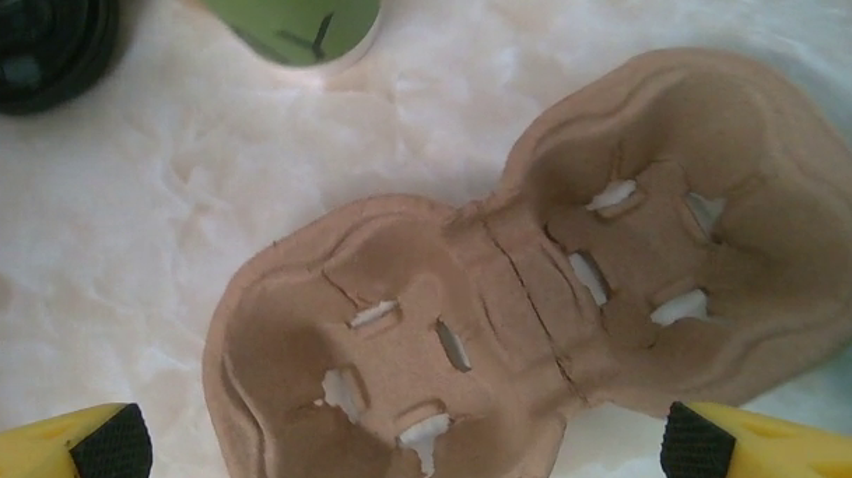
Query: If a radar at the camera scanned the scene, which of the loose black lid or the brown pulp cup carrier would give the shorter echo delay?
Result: The brown pulp cup carrier
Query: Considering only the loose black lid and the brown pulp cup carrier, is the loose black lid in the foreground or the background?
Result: The background
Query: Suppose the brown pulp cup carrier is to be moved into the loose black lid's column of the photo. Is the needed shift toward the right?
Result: No
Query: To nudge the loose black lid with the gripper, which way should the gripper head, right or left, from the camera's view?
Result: Left
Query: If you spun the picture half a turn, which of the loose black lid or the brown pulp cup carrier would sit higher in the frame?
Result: The brown pulp cup carrier
